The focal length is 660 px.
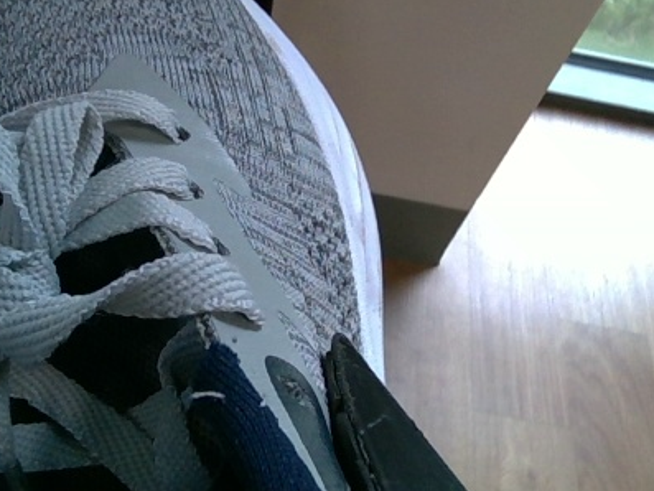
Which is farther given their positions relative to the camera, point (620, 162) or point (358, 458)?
point (620, 162)

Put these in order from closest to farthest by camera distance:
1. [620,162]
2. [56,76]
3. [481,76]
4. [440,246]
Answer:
[56,76], [481,76], [440,246], [620,162]

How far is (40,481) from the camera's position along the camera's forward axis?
91mm

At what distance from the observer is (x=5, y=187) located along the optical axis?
8.2 cm

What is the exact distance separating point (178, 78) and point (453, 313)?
26.71 inches

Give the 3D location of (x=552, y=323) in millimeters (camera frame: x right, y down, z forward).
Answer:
(260, 90, 793)

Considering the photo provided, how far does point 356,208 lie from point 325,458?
0.251 ft

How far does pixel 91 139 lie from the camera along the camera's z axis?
3.67 inches

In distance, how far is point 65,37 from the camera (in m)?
0.13

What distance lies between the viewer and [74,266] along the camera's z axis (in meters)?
0.09

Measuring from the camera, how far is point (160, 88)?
0.13 meters

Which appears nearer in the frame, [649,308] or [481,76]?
[481,76]

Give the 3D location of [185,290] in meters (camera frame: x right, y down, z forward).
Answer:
(-0.017, 0.005, 0.076)

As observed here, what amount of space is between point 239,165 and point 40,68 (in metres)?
0.05

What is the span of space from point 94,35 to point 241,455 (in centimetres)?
10.1

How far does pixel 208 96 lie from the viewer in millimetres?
128

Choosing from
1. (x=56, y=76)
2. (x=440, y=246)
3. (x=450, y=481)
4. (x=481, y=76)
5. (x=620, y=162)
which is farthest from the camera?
(x=620, y=162)

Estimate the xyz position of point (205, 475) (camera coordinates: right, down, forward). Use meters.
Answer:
(-0.015, 0.027, 0.078)

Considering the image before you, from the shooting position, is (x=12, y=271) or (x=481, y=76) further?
(x=481, y=76)

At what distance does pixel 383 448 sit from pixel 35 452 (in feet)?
0.16

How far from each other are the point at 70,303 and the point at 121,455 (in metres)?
0.02

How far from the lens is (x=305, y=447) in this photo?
71mm

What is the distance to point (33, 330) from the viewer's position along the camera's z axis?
0.250 ft
